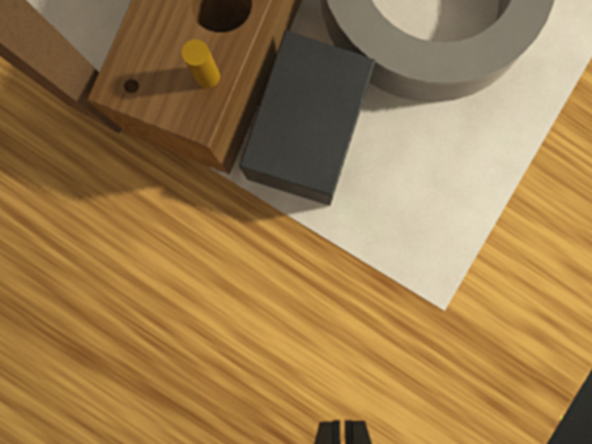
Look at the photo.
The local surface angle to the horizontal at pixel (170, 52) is 0 deg.
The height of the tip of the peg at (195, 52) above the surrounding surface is 0.8 in.
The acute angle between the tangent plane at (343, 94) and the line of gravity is 90 deg.
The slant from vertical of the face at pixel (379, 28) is 90 deg.
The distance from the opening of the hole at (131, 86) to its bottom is 0.2 in.
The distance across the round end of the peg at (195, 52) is 0.4 in.
